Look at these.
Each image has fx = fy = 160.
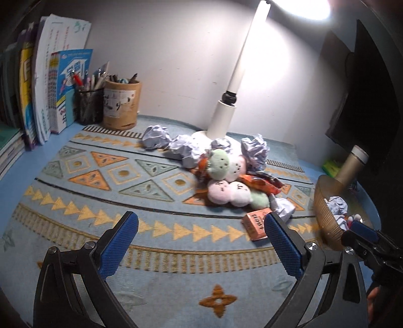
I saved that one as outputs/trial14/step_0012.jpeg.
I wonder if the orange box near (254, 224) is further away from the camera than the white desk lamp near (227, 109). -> no
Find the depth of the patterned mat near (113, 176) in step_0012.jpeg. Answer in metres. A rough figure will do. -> 0.23 meters
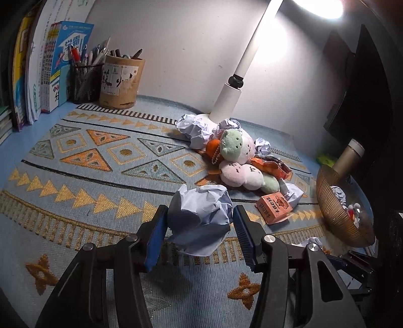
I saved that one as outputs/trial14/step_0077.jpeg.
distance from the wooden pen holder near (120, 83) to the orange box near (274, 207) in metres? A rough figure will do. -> 0.37 meters
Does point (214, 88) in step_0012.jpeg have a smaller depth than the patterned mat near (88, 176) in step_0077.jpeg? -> no
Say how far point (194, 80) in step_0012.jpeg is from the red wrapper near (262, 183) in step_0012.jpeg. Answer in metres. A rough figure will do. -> 0.31 meters
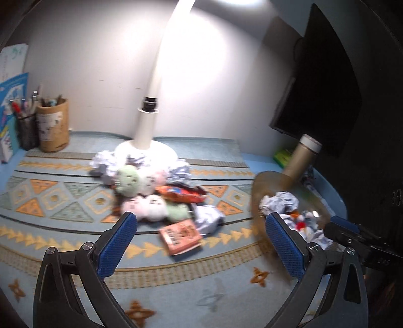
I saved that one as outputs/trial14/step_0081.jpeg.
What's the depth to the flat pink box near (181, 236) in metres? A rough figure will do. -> 0.22 meters
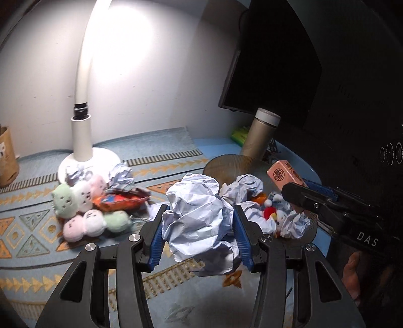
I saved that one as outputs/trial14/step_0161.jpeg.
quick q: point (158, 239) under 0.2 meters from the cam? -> yes
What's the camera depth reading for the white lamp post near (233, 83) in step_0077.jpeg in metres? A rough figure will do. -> 0.32 meters
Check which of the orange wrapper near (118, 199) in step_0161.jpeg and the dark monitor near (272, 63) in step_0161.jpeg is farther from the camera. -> the dark monitor
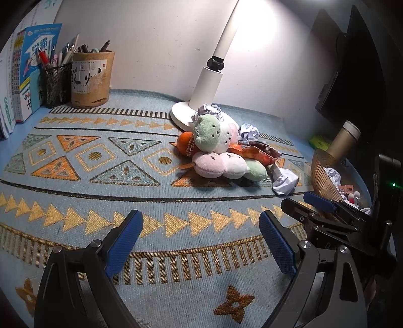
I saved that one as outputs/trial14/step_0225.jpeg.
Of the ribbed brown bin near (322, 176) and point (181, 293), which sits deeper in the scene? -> the ribbed brown bin near (322, 176)
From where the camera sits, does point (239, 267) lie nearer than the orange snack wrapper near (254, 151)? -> yes
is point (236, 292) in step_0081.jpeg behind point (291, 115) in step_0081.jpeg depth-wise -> no
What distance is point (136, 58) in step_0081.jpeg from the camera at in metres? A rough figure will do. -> 0.29 meters
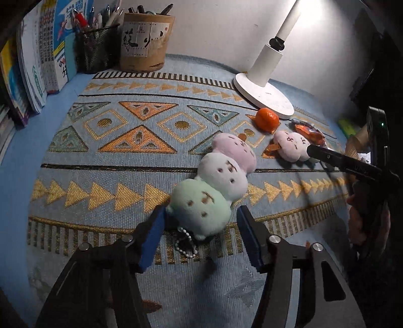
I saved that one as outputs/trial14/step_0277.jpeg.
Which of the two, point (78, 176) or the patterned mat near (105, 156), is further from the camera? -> the patterned mat near (105, 156)
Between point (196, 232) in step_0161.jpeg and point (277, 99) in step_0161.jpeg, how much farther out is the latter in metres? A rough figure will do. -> 0.44 meters
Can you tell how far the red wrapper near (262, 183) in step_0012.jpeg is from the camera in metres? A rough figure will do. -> 0.24 meters
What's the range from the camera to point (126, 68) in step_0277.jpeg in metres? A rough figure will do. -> 0.23 meters
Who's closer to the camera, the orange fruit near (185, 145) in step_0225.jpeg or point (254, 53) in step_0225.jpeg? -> the orange fruit near (185, 145) in step_0225.jpeg
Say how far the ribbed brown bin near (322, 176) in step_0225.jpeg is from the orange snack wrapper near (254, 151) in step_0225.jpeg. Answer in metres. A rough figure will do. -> 0.15 meters
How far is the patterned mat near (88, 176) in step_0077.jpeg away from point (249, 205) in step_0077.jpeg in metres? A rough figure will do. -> 0.23 meters
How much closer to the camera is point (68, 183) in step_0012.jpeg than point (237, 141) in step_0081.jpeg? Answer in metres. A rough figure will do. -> 0.38 meters
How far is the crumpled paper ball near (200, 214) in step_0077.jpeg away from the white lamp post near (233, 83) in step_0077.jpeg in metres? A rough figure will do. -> 0.32 meters
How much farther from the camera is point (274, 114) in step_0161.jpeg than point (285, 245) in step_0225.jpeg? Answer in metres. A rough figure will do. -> 0.29 meters
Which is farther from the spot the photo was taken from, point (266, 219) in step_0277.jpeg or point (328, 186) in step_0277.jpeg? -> point (328, 186) in step_0277.jpeg
